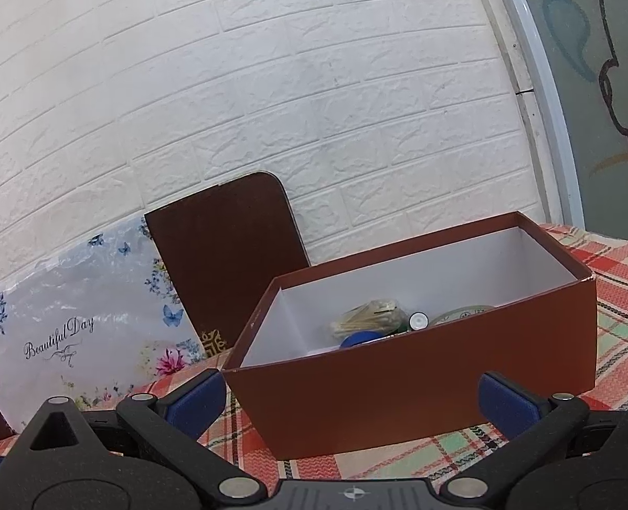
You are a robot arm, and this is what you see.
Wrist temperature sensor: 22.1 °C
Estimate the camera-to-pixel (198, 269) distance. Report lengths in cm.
55.1 cm
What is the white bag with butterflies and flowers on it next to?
A dark brown panel
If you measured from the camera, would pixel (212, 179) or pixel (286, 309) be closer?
pixel (286, 309)
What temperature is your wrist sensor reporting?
22.1 °C
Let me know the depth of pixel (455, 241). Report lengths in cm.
38.3 cm
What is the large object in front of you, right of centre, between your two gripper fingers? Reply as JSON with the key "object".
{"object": "open box"}
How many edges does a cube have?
12
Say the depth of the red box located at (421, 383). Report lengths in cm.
24.1 cm
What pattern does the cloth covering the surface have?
Plaid (checked)
